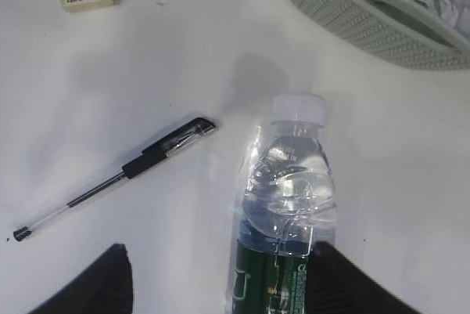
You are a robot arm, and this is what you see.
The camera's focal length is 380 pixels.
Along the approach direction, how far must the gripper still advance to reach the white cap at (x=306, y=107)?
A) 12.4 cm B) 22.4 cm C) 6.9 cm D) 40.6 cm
A
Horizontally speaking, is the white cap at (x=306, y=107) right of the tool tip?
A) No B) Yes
B
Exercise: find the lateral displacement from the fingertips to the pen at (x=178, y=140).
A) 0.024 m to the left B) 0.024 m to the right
A
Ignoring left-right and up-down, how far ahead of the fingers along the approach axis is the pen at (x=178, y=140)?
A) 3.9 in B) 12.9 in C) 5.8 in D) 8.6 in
C
